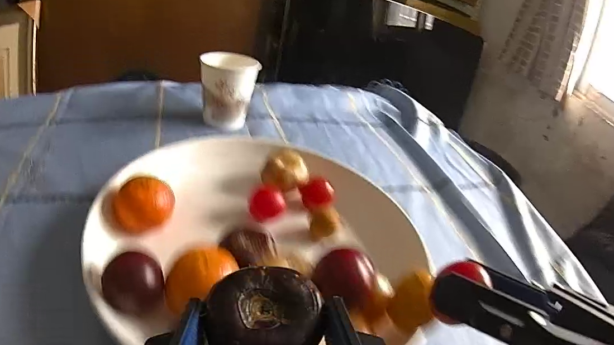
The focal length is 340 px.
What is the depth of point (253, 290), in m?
0.116
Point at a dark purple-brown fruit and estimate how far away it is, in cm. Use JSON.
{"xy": [261, 317], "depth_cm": 11.0}
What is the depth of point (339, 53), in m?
1.126
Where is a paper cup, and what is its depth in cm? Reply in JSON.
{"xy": [227, 75], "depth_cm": 36.6}
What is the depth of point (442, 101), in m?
1.355
